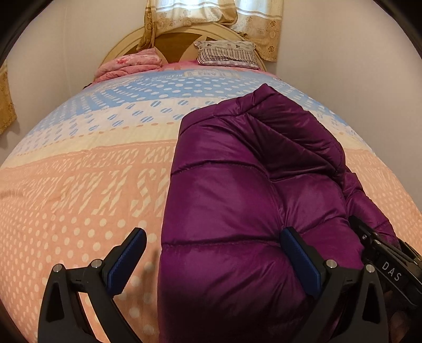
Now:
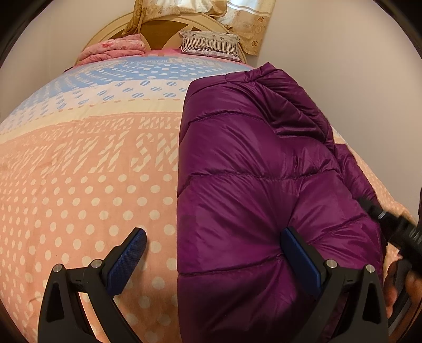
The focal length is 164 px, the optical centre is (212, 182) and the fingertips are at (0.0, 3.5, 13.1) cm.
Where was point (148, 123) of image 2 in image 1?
[153, 155]
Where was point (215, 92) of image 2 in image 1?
[200, 133]
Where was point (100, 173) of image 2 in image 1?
[101, 215]
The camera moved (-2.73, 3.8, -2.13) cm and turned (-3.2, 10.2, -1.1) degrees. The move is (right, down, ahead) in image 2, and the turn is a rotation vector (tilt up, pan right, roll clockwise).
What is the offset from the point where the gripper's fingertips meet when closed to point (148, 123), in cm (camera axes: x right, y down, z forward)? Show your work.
In image 1: (153, 155)
Lens distortion: too large to triangulate
Depth by eye ≈ 23.1 cm
Right of the camera ≈ -10.0 cm
Down from the camera ≈ -9.3 cm
Offset = (right, down, depth) - fingertips = (-10.0, -9.3, 23.1) - (0.0, 3.5, 13.1) = (-10.0, -12.8, 10.0) cm
If I closed now, would that point be between the fingertips? no
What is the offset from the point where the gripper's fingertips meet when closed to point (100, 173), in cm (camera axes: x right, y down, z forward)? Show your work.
In image 1: (101, 215)
Lens distortion: too large to triangulate
Depth by eye ≈ 15.1 cm
Right of the camera ≈ -12.6 cm
Down from the camera ≈ -1.0 cm
Offset = (right, down, depth) - fingertips = (-12.6, -1.0, 15.1) - (0.0, 3.5, 13.1) = (-12.6, -4.5, 2.0) cm
If I closed now, would that point be between the fingertips? no
